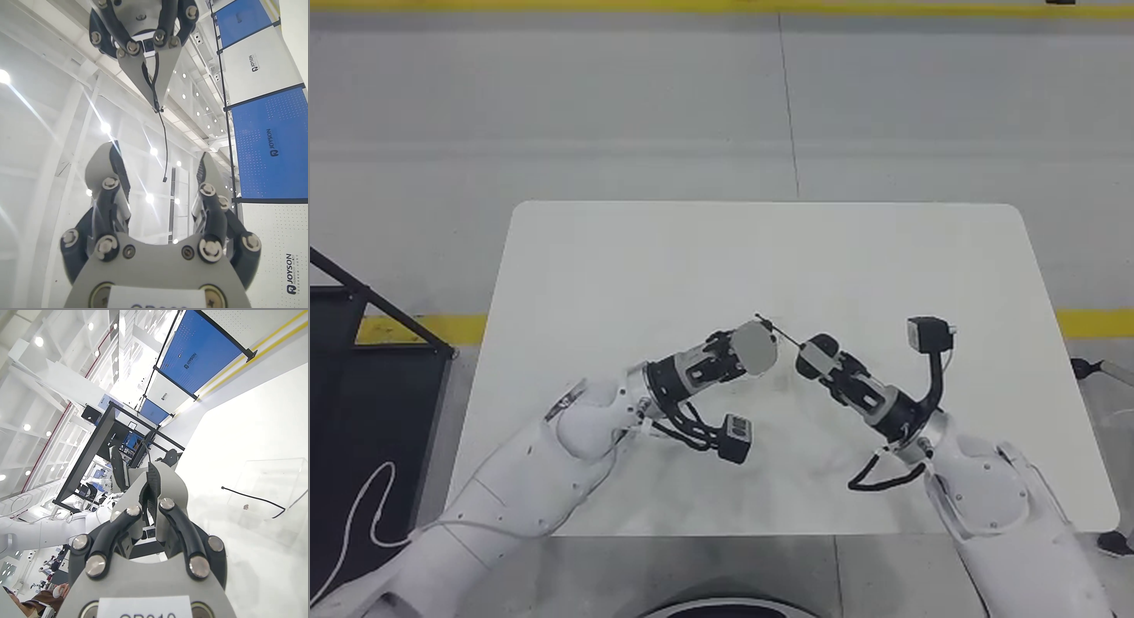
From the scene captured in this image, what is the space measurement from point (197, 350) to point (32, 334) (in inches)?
126.20

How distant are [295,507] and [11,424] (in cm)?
471.8

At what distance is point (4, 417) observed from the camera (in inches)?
112.48

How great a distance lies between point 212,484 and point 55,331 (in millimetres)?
4612

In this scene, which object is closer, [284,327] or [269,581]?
[269,581]

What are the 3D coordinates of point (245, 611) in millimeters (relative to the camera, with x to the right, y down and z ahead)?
(126, 203, 176)

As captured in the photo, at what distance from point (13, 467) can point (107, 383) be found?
3.74m

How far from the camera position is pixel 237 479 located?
1.058ft

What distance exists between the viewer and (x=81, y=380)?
2.96m

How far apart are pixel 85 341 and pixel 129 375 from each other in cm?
155.0

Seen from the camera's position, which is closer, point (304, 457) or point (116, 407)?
point (304, 457)

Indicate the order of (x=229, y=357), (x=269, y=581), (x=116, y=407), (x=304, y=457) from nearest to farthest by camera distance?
(x=269, y=581) → (x=304, y=457) → (x=116, y=407) → (x=229, y=357)

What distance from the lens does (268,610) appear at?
15.7cm

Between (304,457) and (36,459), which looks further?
(36,459)

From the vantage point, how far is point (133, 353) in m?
4.67

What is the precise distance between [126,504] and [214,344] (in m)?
2.37

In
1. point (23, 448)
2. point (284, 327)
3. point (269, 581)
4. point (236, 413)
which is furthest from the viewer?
point (23, 448)

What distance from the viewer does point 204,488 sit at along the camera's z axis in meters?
0.40

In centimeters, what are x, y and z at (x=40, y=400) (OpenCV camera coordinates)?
(-303.7, -168.3, 356.6)

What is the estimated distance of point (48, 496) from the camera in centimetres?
434.2

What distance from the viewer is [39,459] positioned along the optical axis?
409.9 cm

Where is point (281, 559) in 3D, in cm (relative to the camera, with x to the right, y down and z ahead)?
(17.5, 13.0, 17.9)

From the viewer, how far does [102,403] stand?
10.000 feet
